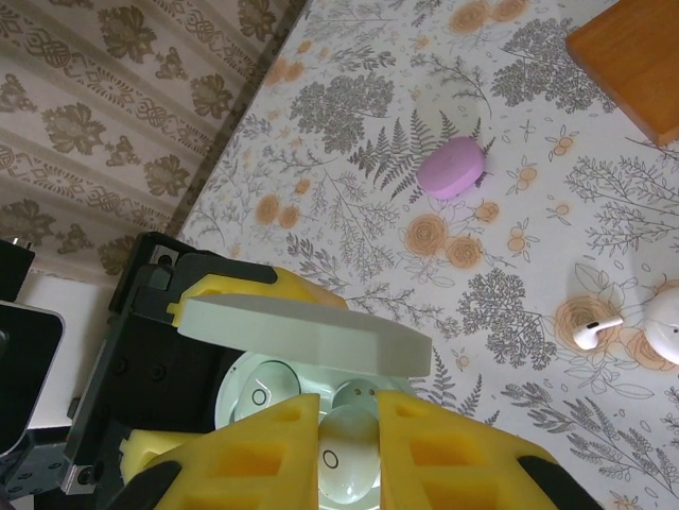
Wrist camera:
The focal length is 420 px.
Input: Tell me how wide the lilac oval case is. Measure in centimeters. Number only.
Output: 5.8
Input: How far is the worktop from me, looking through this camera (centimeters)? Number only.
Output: 33.5
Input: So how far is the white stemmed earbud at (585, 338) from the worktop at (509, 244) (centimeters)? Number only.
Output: 9.1
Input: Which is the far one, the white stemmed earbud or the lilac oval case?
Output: lilac oval case
